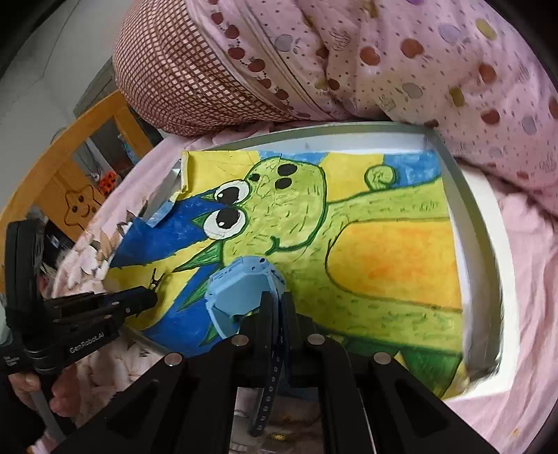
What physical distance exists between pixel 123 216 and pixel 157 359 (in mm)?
267

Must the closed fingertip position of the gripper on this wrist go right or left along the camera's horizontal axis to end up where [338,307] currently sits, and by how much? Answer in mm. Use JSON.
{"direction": "right", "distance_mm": 45}

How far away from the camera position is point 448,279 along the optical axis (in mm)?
125

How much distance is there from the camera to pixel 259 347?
0.075 meters

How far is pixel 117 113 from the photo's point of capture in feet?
1.066

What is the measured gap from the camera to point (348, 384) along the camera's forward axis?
0.176ft

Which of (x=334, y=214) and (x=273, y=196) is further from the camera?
(x=273, y=196)

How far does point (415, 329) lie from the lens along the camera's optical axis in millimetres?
116

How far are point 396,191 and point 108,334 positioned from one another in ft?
0.894

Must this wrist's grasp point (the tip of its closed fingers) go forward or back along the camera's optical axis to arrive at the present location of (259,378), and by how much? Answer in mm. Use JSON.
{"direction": "back", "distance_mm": 65}

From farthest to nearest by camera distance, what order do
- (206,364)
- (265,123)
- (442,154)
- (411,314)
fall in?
1. (265,123)
2. (442,154)
3. (411,314)
4. (206,364)

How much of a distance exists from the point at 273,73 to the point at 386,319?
0.833 feet

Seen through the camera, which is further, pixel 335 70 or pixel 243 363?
pixel 335 70

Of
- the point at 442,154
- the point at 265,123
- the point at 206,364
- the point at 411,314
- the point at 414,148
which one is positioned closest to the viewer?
the point at 206,364

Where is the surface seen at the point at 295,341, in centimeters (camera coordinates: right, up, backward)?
(0.8, -3.8, -7.8)

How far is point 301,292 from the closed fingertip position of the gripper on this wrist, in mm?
39

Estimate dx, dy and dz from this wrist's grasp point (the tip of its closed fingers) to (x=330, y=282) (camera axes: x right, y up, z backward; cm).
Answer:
(4.1, 0.6, -3.0)

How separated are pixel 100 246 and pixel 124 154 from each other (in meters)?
1.409

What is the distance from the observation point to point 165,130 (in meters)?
0.406

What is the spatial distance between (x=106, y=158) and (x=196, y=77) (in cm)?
194.9

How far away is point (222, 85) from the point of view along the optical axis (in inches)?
8.27

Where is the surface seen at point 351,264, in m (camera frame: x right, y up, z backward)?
(0.060, -0.017, -0.161)

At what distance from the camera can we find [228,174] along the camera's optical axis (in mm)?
268

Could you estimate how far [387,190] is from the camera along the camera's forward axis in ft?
0.607

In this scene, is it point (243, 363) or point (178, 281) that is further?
point (178, 281)

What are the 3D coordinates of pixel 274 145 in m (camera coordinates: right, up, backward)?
(-0.002, 0.122, -0.250)

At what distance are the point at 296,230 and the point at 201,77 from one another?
0.227 m
